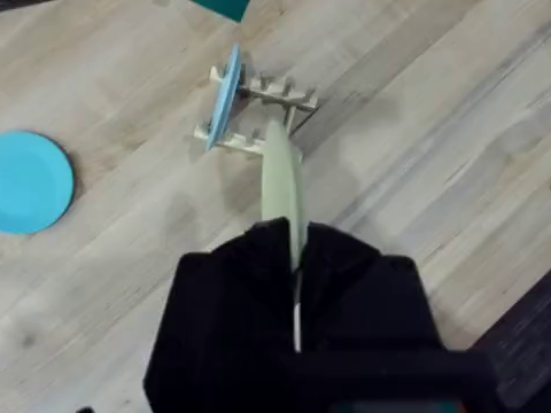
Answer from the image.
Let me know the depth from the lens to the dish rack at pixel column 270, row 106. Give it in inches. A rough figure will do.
20 inches
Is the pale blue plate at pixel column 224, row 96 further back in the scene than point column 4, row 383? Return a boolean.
False
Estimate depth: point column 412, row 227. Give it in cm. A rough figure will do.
51 centimeters
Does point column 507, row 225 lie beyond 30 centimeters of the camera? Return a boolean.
True
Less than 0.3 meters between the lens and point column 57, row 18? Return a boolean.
False
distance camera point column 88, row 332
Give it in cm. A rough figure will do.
49 centimeters
